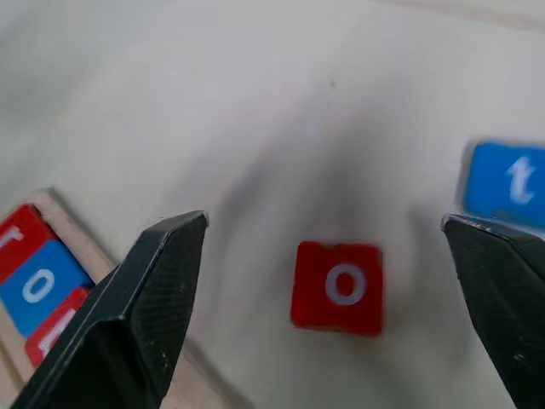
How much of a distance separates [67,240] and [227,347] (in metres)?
0.09

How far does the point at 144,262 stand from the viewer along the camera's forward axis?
0.07m

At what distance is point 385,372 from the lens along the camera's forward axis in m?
0.10

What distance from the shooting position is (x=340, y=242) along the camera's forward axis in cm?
12.6

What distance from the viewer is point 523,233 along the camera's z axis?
2.95 inches

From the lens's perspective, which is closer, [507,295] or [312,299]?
[507,295]

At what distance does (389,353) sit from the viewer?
0.10m

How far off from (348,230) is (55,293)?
12.1cm

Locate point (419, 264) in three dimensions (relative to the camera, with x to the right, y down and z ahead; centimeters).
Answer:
(5.2, 2.1, 11.5)

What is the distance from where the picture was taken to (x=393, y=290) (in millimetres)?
113

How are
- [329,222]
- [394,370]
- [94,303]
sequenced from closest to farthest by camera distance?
[94,303], [394,370], [329,222]

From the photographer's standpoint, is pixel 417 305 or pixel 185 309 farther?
pixel 417 305

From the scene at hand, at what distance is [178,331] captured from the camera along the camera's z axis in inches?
3.03

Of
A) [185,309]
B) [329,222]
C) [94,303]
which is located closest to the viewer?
[94,303]

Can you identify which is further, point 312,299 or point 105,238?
point 105,238

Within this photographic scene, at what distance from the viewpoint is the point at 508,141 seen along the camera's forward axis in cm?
12.9

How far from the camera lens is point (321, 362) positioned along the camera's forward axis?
0.11 meters

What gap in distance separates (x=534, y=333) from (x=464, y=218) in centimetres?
3.5

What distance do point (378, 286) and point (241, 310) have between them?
1.94 inches

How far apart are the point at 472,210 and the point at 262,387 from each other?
9.4 cm

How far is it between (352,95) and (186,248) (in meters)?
0.11

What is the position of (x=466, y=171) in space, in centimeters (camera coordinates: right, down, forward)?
(7.6, -1.3, 12.8)

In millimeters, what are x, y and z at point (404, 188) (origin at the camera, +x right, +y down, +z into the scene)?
(53, -6, 131)
